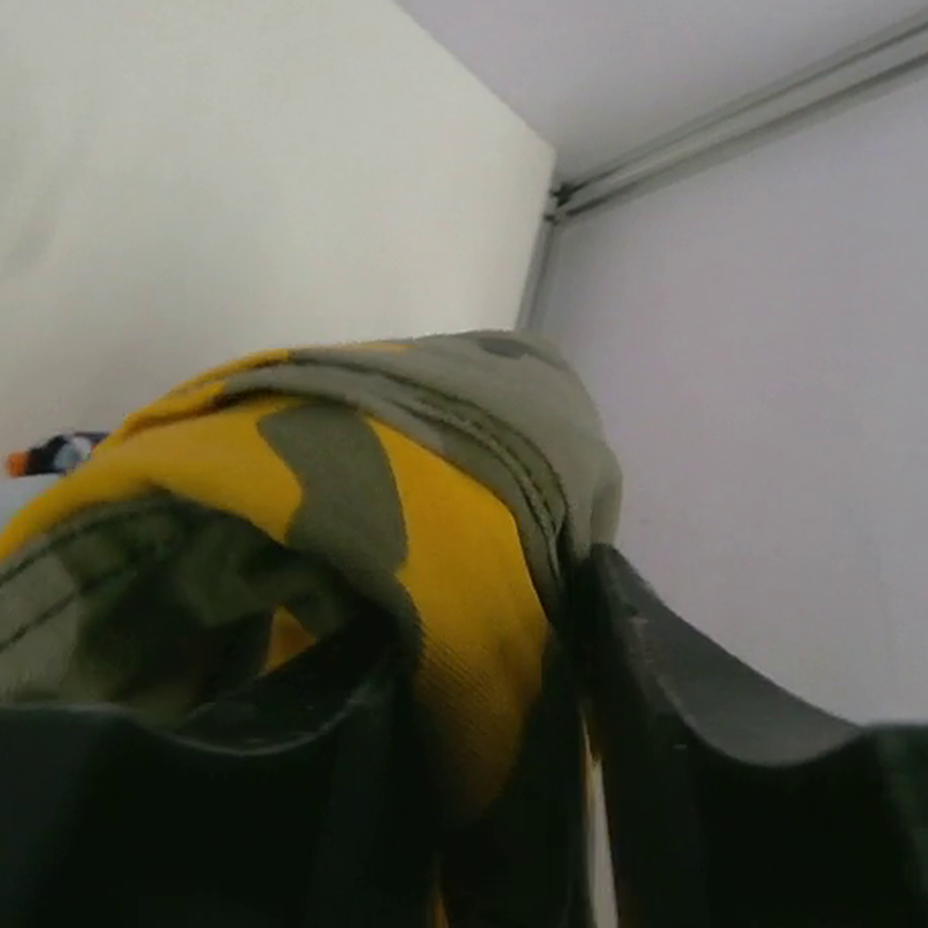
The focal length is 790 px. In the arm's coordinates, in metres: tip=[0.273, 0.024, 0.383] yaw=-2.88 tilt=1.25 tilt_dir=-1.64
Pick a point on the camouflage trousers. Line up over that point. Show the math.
Camouflage trousers: pixel (401, 506)
Going straight down, the gripper lands at: (20, 606)
Error right in the picture: about -0.039 m (as if seen from straight overhead; perspective puts the point's pixel right of the landing spot)
Error up in the picture: about 0.003 m
Picture right, in the arm's axes = (cos(yaw), sin(yaw)) = (cos(-2.88), sin(-2.88)) = (-0.966, -0.259)
Picture up, in the arm's axes = (-sin(yaw), cos(yaw)) = (0.259, -0.966)
Move = error right * picture right + error up * picture up = -0.039 * (-0.966, -0.259) + 0.003 * (0.259, -0.966) = (0.038, 0.007) m
New position = tip + move = (0.273, 0.024) + (0.038, 0.007) = (0.311, 0.031) m
Length of the move = sqrt(0.038^2 + 0.007^2) = 0.039 m
Lined up to begin with (within 0.02 m)? 0.039 >= 0.02, so no
